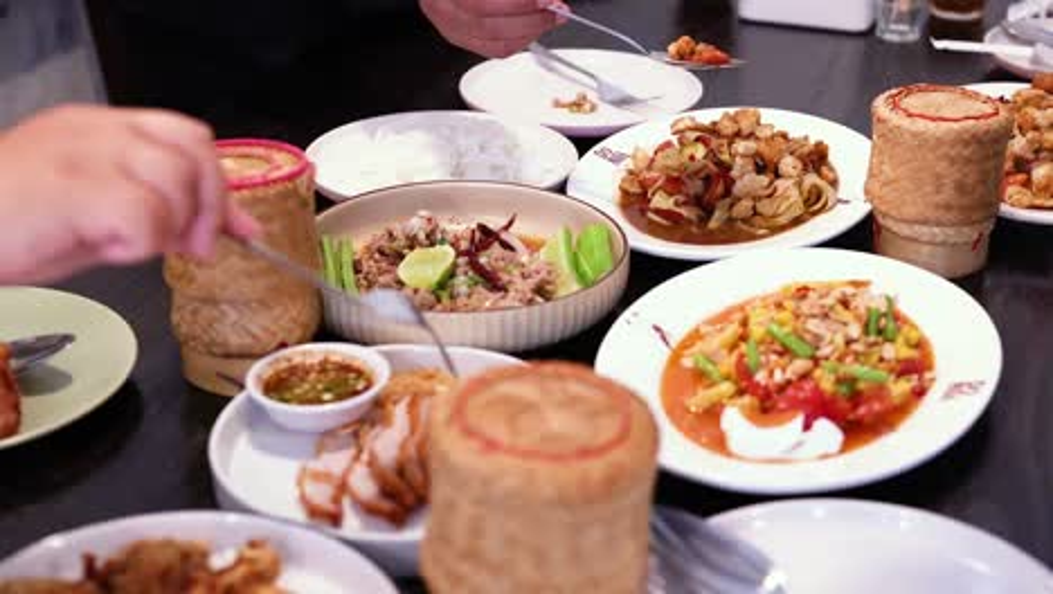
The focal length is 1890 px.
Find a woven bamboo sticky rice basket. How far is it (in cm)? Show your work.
Position in the image: (241, 280)
Endpoints: (212, 390), (286, 145)
Size in pixels = √((286 − 212)² + (390 − 145)²) = 256 px
Real size ≈ 15.7 cm
Depth = focal length × real size ÷ size in pixels = 1890 × 15.7 ÷ 256 = 115.9 cm
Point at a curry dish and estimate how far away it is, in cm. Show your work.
Position in the image: (802, 363)
Endpoints: (662, 379), (930, 349)
Size in pixels = √((930 − 662)² + (379 − 349)²) = 270 px
Real size ≈ 16.6 cm
Depth = focal length × real size ÷ size in pixels = 1890 × 16.6 ÷ 270 = 116.2 cm
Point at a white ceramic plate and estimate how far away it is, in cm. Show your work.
Position in the image: (768, 275)
Endpoints: (597, 356), (997, 374)
Size in pixels = √((997 − 597)² + (374 − 356)²) = 400 px
Real size ≈ 25.2 cm
Depth = focal length × real size ÷ size in pixels = 1890 × 25.2 ÷ 400 = 119.1 cm
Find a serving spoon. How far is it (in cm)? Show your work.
Position in the image: (365, 302)
Endpoints: (230, 237), (455, 367)
Size in pixels = √((455 − 230)² + (367 − 237)²) = 260 px
Real size ≈ 15.0 cm
Depth = focal length × real size ÷ size in pixels = 1890 × 15.0 ÷ 260 = 109.0 cm
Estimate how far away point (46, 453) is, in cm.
113.0
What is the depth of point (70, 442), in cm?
114.1
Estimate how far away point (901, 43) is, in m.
1.774
